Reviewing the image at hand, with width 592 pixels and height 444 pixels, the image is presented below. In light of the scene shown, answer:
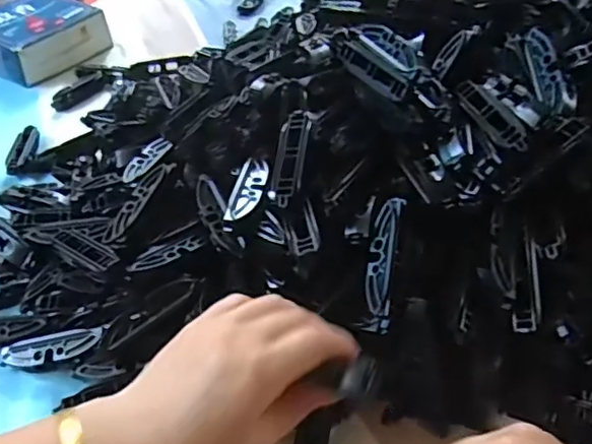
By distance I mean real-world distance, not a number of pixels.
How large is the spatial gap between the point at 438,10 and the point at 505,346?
27.4 centimetres

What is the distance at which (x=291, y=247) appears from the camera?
0.376 meters

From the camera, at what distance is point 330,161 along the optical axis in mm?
404

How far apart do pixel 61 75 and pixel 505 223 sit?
0.568 m

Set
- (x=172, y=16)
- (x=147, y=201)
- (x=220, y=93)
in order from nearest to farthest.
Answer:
(x=147, y=201) → (x=220, y=93) → (x=172, y=16)

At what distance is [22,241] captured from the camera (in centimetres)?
46.1

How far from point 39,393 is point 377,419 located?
0.220 m

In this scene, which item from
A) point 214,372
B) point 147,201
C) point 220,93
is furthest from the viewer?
point 220,93

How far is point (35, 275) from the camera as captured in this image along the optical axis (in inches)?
17.59

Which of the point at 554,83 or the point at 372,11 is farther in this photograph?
the point at 372,11

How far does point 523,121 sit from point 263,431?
0.261 metres

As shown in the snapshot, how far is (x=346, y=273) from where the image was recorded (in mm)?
382

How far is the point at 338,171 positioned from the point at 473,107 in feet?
0.369

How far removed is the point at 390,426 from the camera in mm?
372

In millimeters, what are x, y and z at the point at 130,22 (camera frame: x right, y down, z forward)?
(-225, -270, 812)

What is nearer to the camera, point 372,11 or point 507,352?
point 507,352

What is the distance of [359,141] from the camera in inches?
16.27

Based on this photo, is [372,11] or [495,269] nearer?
[495,269]

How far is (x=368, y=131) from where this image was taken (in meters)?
0.420

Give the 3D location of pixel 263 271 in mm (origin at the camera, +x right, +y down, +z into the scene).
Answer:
(-21, 32, 382)

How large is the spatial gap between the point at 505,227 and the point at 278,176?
148mm

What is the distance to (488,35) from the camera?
1.587ft

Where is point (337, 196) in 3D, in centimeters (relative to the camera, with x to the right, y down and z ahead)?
(2.7, -1.6, 39.0)
